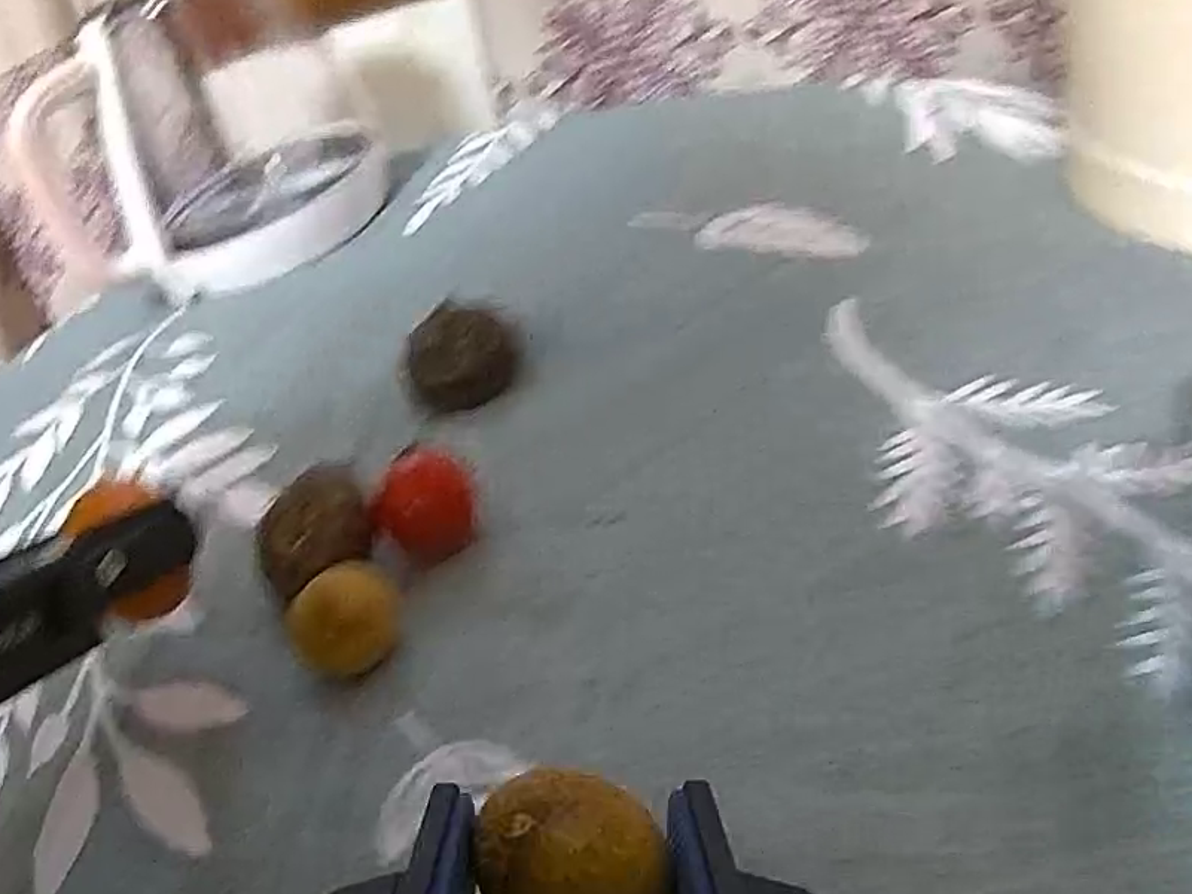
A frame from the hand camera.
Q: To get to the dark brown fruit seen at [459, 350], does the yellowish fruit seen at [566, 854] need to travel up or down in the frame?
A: up
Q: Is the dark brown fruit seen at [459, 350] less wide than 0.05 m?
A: Yes
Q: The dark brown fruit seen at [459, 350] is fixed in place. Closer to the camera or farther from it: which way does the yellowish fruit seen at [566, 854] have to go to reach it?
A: farther
